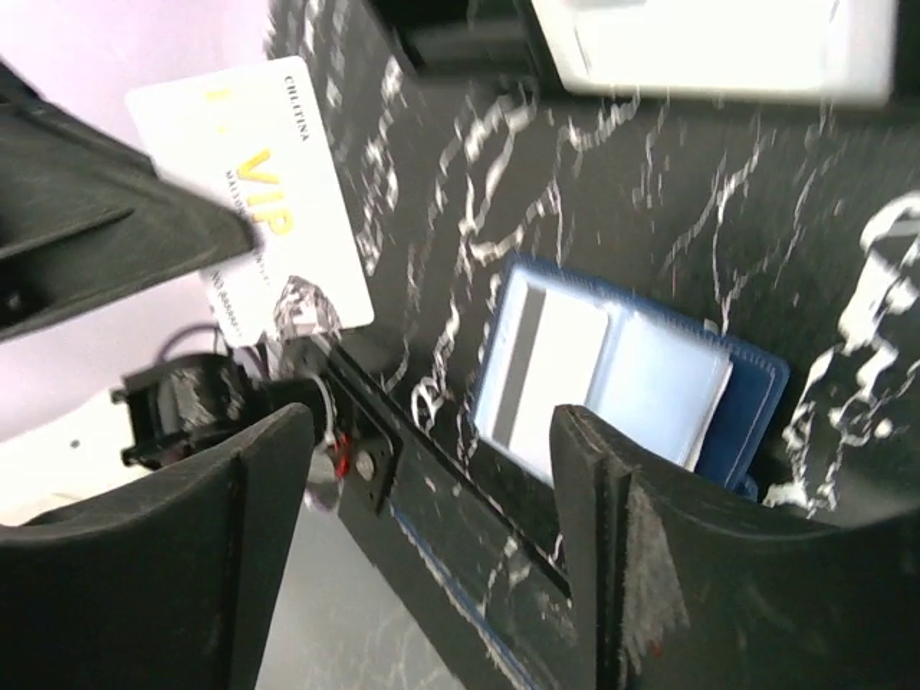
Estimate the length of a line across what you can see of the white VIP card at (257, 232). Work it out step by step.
Physical span ≈ 8.5 cm
Opposite edges: (214, 73), (287, 338)
Apparent span = √((287 − 214)² + (338 − 73)²) = 275 px
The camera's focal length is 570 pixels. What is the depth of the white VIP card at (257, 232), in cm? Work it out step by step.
Distance = focal length × physical span ÷ apparent span = 570 × 8.5 ÷ 275 = 17.6 cm
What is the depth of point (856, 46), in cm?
15.2
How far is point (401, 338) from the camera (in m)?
0.40
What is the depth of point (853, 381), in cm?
19.0
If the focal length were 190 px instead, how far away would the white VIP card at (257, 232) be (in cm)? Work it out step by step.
Distance = focal length × physical span ÷ apparent span = 190 × 8.5 ÷ 275 = 5.9 cm
